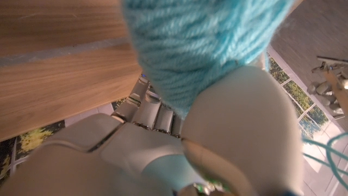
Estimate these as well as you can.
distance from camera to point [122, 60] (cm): 34.4
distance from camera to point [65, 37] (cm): 23.0
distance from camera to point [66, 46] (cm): 24.3
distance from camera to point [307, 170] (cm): 57.1
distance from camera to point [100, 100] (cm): 43.4
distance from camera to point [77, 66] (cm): 28.8
